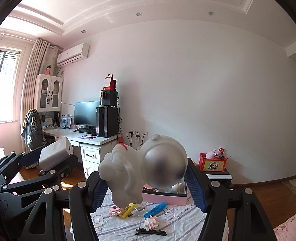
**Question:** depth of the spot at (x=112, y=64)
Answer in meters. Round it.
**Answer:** 1.8 m.

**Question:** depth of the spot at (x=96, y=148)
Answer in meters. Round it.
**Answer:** 1.2 m.

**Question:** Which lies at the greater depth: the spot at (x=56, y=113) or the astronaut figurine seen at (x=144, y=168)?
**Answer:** The spot at (x=56, y=113).

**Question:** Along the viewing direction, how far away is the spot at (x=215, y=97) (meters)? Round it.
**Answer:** 1.4 m.

